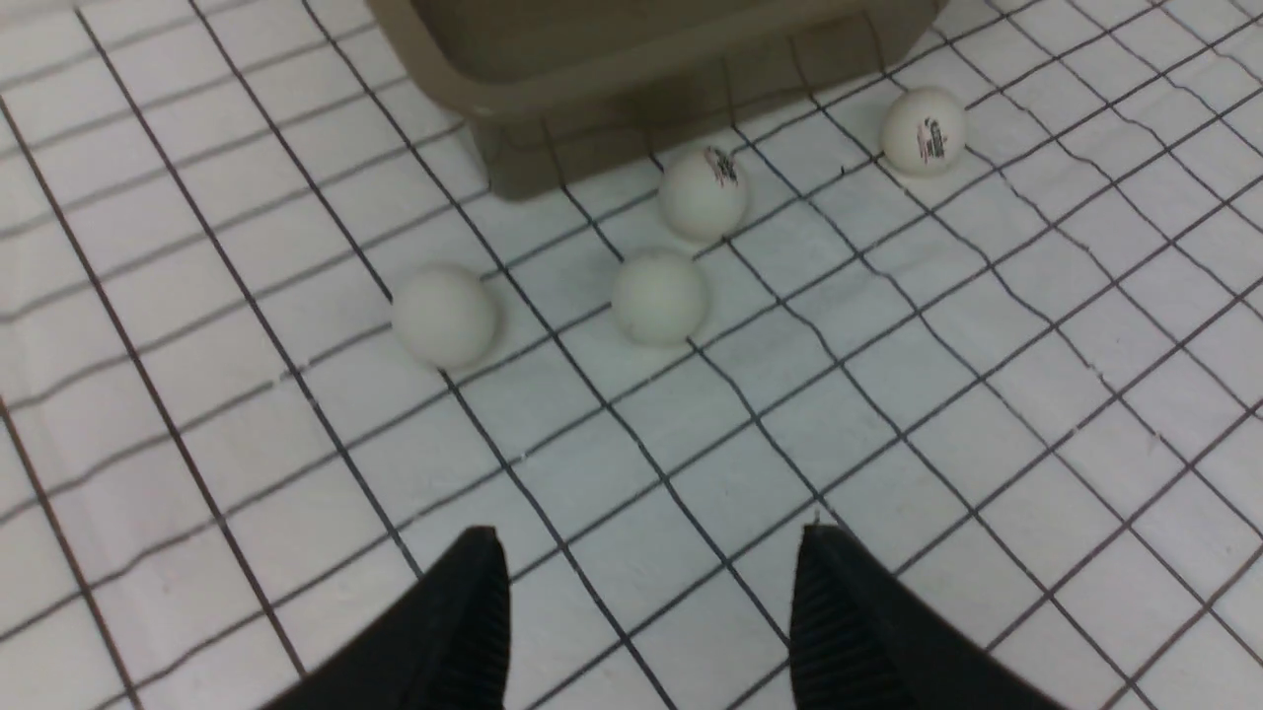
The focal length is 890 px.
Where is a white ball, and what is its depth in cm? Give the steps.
Location: (445, 314)
Edge pixels: (412, 279), (480, 357)
Apparent size = √((480 − 412)² + (357 − 279)²) = 103 px
True size ≈ 4.0 cm
Depth = focal length × true size ÷ apparent size = 890 × 4.0 ÷ 103 = 34.6 cm
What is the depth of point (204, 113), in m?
0.413
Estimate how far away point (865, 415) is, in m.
0.376
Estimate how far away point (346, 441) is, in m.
0.344
